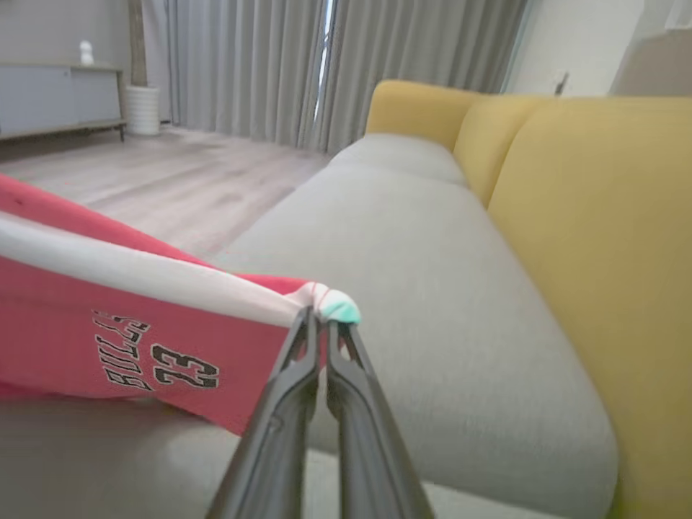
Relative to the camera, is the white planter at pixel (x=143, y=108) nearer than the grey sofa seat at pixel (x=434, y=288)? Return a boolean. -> False
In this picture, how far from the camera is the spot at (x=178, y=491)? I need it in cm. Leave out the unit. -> 20
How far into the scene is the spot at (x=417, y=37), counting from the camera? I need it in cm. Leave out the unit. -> 299
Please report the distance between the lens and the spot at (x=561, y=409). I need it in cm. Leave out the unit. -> 37
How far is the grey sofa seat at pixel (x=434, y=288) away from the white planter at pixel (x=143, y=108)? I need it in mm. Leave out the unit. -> 3064
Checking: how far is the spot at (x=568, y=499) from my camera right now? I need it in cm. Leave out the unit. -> 34
